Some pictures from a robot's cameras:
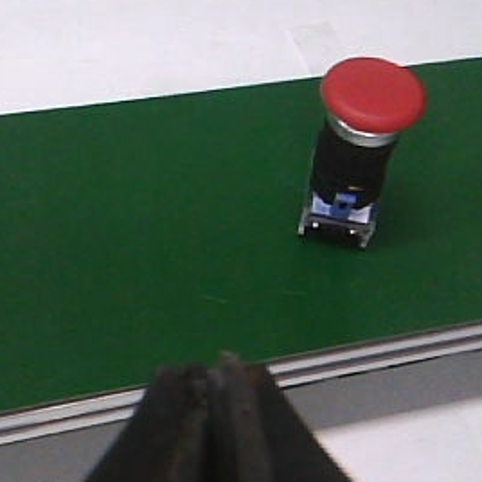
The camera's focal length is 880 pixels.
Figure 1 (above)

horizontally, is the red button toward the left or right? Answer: Right
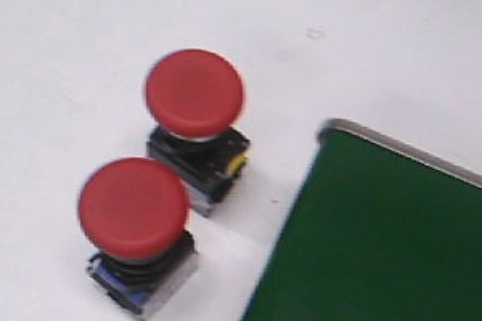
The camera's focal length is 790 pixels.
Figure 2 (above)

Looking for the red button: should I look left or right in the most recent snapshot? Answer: Left
